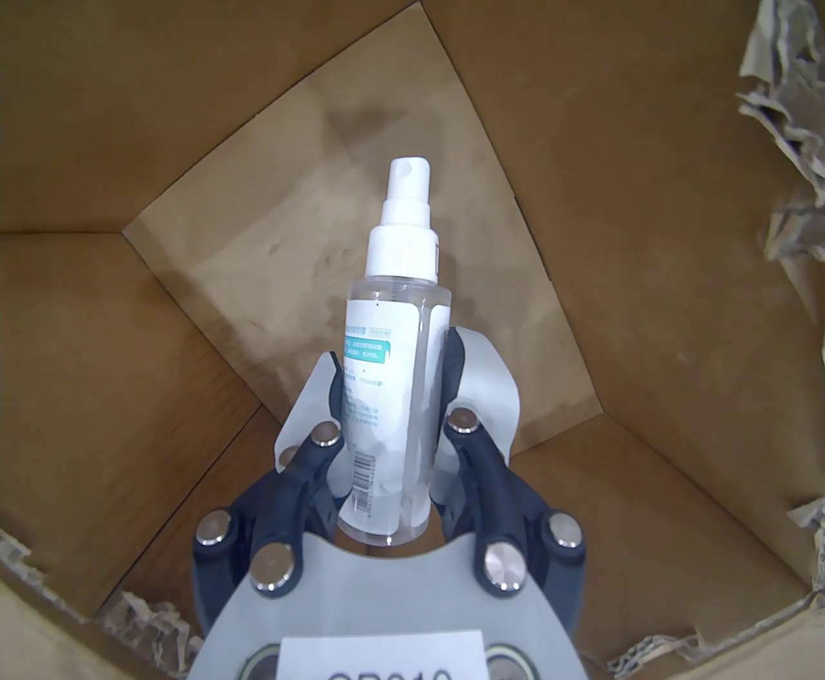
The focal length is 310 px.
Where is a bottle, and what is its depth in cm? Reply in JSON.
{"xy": [399, 308], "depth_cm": 9.4}
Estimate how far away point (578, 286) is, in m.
0.17
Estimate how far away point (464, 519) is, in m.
0.07
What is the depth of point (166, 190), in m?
0.17
